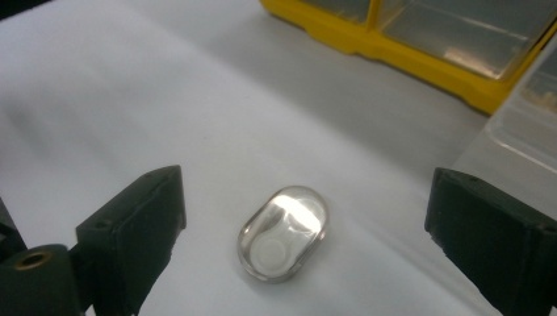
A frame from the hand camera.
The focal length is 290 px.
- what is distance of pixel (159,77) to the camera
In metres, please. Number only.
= 0.283
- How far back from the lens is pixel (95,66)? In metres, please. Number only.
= 0.299
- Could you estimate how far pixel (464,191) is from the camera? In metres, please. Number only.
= 0.079
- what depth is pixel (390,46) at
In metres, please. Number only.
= 0.249
